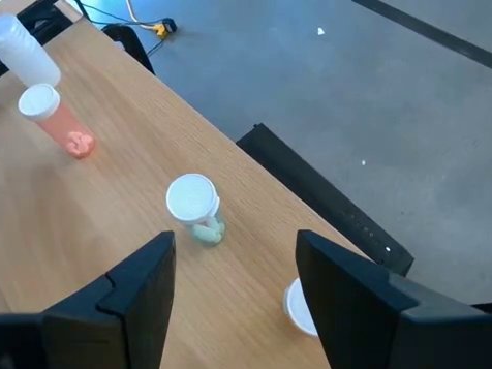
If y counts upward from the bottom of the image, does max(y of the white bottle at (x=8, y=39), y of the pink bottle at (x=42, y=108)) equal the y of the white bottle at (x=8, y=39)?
yes
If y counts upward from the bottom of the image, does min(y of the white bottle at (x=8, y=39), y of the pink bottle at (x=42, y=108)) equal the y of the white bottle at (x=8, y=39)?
no
